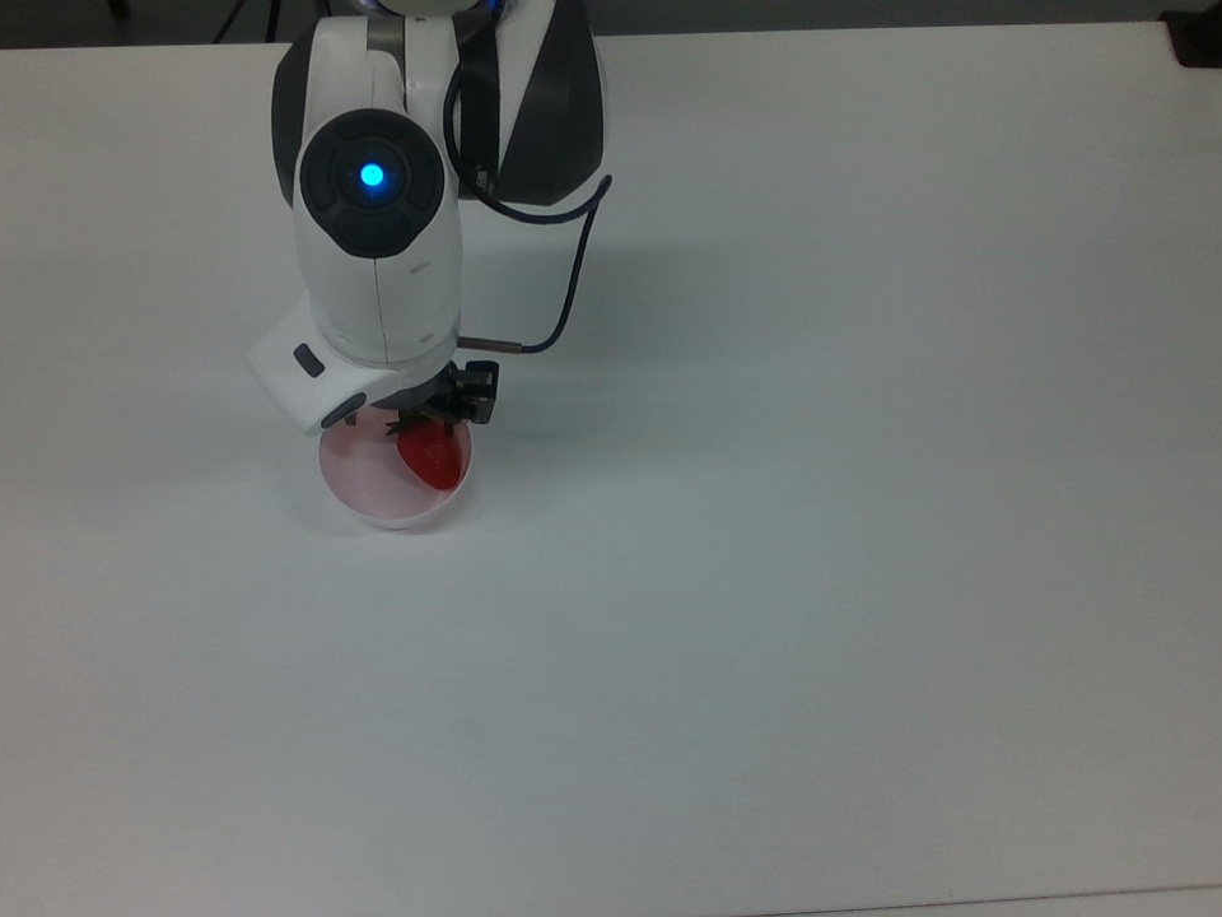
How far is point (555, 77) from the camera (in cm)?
59.3
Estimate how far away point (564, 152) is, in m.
0.60
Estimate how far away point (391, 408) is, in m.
0.74
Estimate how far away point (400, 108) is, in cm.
55.7
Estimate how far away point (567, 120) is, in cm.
59.6
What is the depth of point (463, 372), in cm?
77.6
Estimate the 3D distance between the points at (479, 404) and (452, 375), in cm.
3.0
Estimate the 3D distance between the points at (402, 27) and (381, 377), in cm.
19.0
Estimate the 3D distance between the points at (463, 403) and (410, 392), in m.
0.11
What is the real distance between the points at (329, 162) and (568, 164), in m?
0.14
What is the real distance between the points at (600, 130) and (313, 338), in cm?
20.1
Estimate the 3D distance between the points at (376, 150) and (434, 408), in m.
0.28
